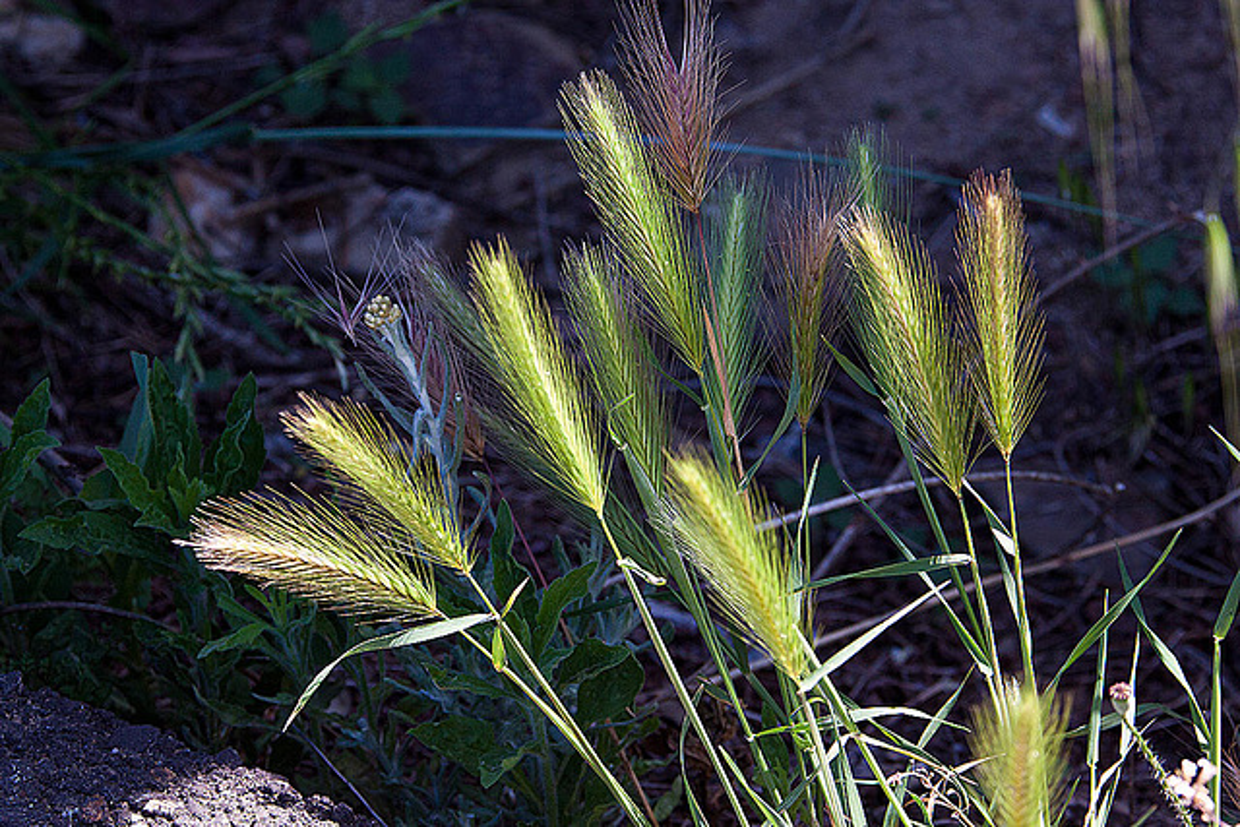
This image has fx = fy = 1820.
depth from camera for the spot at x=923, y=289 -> 56 cm
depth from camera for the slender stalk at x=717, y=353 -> 56 cm
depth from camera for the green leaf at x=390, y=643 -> 51 cm
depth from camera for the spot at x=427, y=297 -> 59 cm
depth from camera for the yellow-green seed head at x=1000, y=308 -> 53 cm
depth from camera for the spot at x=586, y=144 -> 57 cm
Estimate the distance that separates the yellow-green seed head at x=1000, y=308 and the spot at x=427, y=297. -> 18 cm
